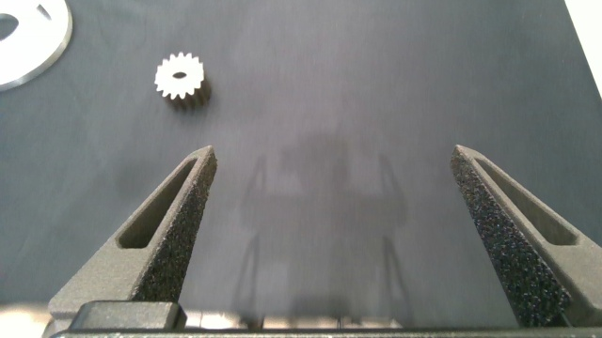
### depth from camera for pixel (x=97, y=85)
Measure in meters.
Around 0.287 meters.

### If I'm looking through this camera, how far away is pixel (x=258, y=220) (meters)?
It's roughly 0.242 meters from the lens.

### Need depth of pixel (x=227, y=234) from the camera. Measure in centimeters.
Roughly 23.7 centimeters from the viewpoint.

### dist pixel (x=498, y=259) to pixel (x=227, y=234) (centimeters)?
Looks like 18.9 centimeters.

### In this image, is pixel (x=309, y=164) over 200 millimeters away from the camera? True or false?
true

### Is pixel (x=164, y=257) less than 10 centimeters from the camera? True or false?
true

